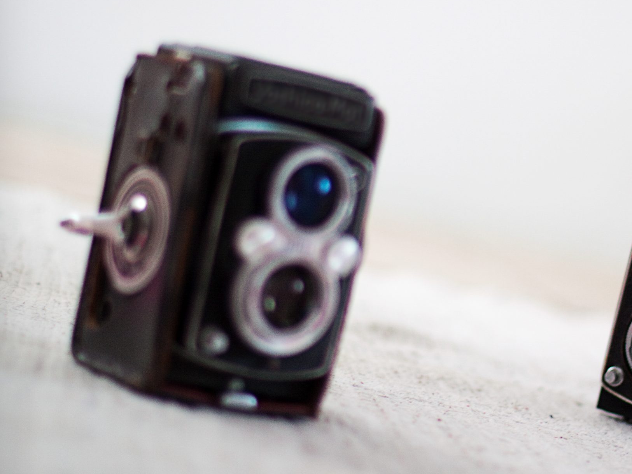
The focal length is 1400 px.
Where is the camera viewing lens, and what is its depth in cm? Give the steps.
Location: (311, 195)
Opposite edges: (304, 226), (319, 163)
Span in the image = sqrt((319 - 304)**2 + (226 - 163)**2) = 65 px
True span ~ 2.6 cm
Distance from the camera = focal length * true span / span in the image = 1400 * 2.6 / 65 = 56.0 cm
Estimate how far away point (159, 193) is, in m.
0.55
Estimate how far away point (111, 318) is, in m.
0.57
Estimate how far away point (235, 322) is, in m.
0.55
